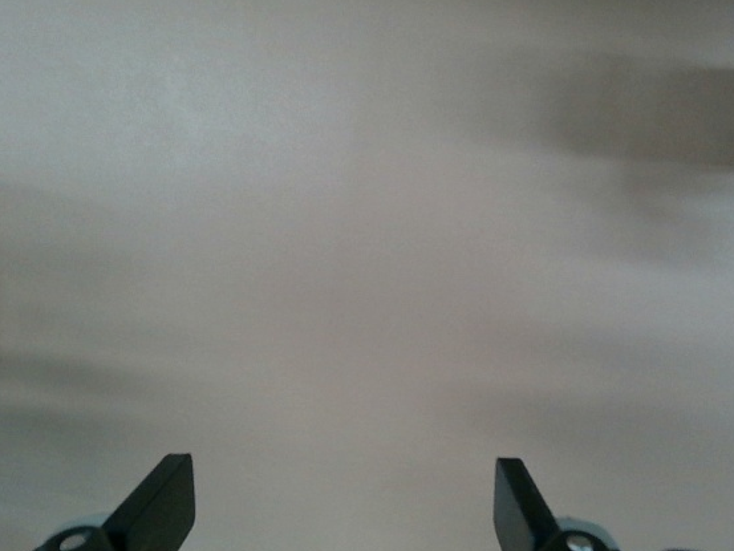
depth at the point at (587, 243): 522 mm
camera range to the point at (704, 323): 521 mm
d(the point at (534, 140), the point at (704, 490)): 426 mm
